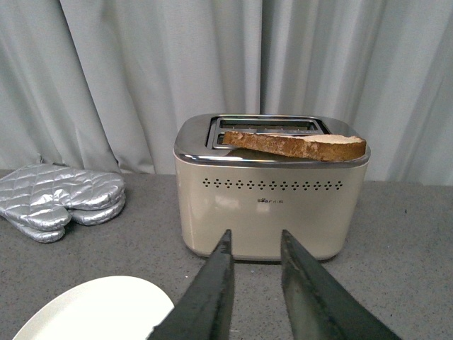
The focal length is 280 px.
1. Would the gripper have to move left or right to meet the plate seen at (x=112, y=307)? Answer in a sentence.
The plate seen at (x=112, y=307) lies to the gripper's left.
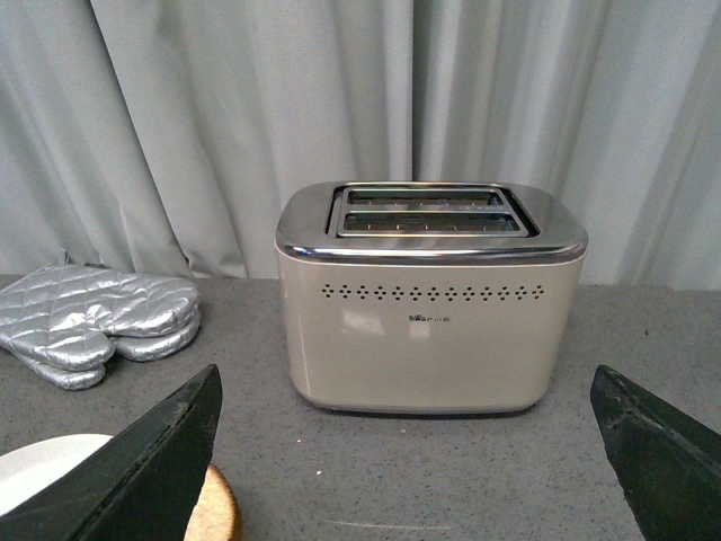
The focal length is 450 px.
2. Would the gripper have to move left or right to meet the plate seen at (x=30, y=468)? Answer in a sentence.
The plate seen at (x=30, y=468) lies to the gripper's left.
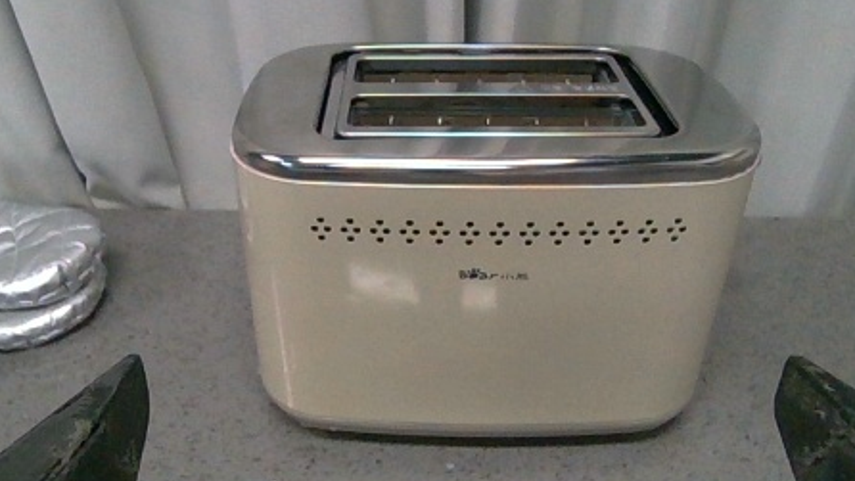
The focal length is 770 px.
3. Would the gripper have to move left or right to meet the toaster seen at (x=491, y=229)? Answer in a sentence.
The toaster seen at (x=491, y=229) lies to the gripper's right.
